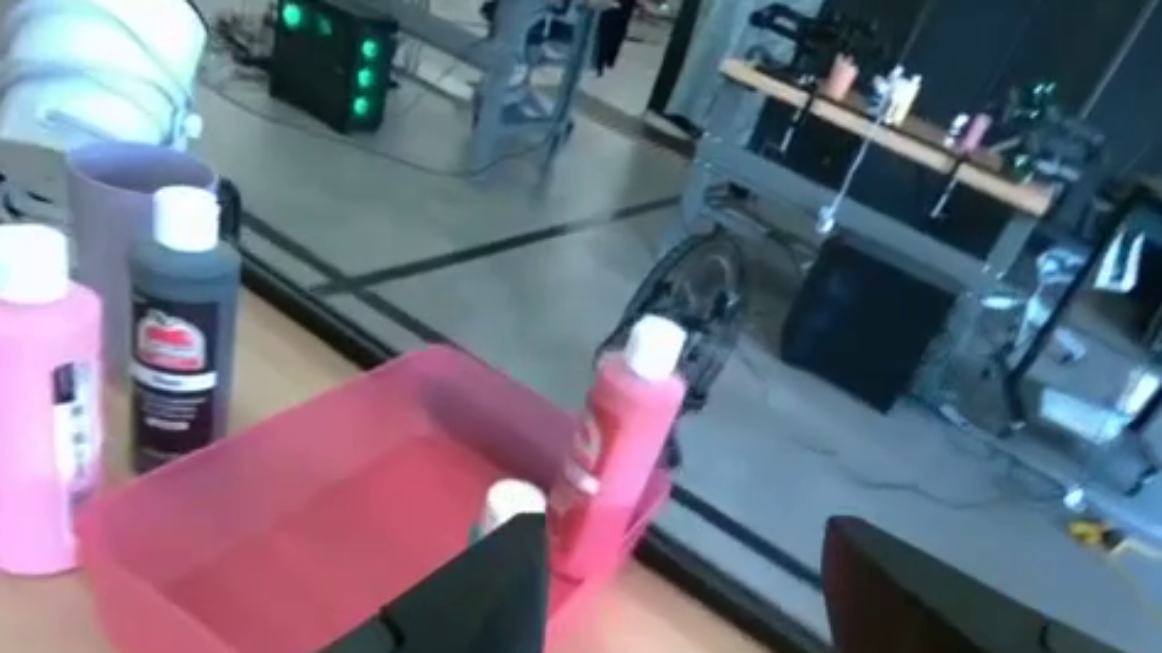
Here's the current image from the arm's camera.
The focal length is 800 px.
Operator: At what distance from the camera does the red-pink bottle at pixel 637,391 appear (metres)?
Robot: Estimated at 0.415 m.
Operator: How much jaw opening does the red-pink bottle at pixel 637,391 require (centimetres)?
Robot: Around 4.6 cm, I'd say.
